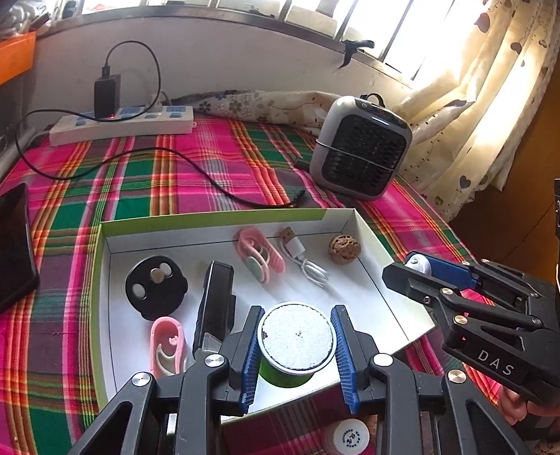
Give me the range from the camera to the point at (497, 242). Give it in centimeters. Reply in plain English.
The distance from the camera to the point at (497, 242) is 72.2 cm.
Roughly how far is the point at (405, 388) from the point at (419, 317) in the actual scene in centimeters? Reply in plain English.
The estimated distance from the point at (419, 317) to the point at (405, 388) is 15.3 cm.
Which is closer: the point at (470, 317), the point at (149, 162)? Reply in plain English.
Of the point at (470, 317) and the point at (149, 162), nearest the camera position is the point at (470, 317).
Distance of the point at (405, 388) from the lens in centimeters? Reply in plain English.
Measured from the camera, the point at (405, 388) is 5.6 cm away.
